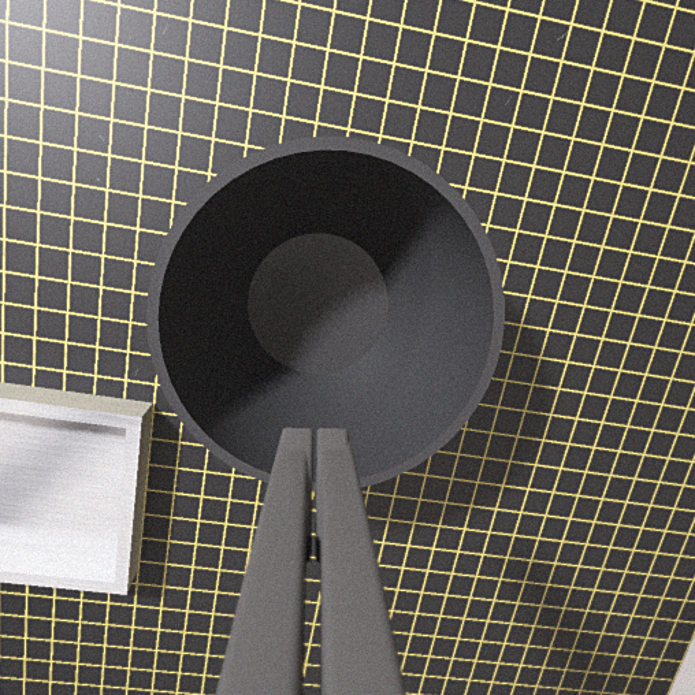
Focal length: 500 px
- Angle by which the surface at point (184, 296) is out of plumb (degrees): 18
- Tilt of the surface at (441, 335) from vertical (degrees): 24
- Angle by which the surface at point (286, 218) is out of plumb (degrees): 34
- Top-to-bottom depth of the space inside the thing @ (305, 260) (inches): 3
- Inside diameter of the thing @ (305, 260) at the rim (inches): 5
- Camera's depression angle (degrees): 76
